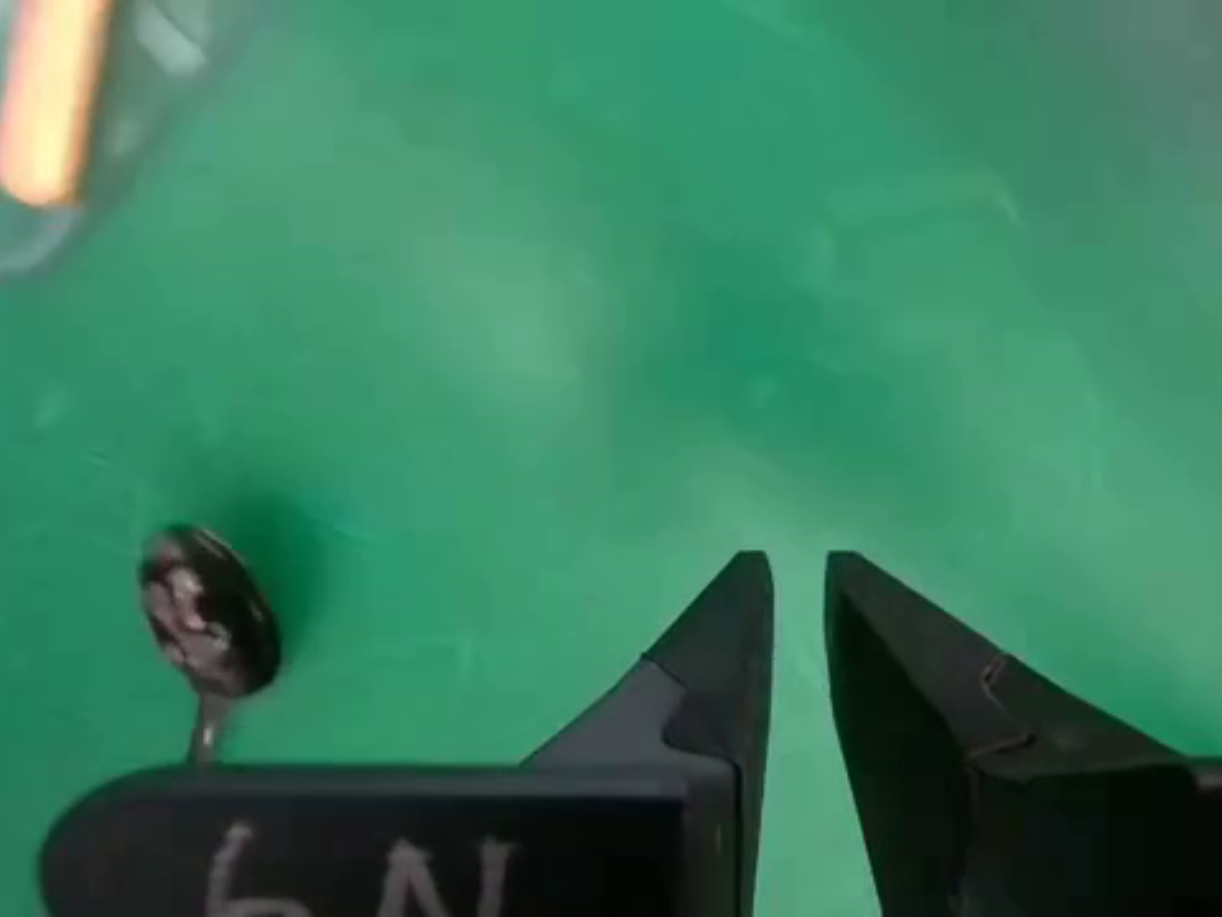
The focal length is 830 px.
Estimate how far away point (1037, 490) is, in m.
0.230
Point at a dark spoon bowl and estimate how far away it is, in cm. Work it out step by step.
Pixel: (207, 612)
Opposite edges: (164, 651), (273, 616)
Apparent size = √((273 − 164)² + (651 − 616)²) = 114 px
True size ≈ 3.2 cm
Distance from the camera = focal length × true size ÷ apparent size = 830 × 3.2 ÷ 114 = 23.3 cm
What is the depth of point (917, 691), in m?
0.072
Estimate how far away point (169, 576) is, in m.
0.224
